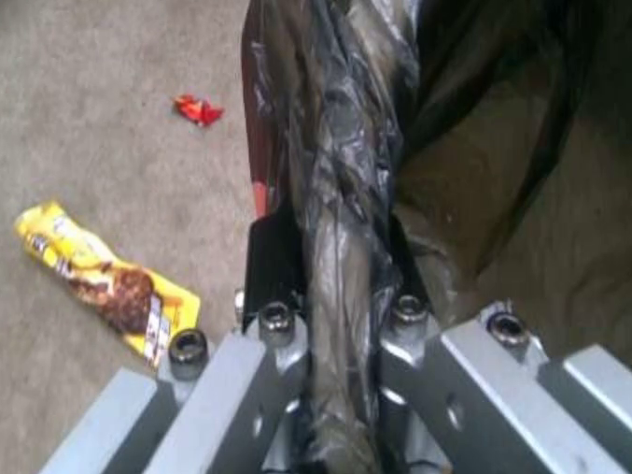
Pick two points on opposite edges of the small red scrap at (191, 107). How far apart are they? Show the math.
True span: about 6.8 cm
Opposite edges: (174, 101), (218, 118)
Span in the image = sqrt((218 - 174)^2 + (118 - 101)^2) = 47 px
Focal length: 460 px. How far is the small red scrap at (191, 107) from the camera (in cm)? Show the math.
Depth = focal length * true span / span in the image = 460 * 6.8 / 47 = 66.6 cm
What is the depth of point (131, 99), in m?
0.663
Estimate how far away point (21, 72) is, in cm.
62.5
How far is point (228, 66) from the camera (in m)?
0.776
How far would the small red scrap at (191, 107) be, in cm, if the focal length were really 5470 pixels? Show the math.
Depth = focal length * true span / span in the image = 5470 * 6.8 / 47 = 791.4 cm
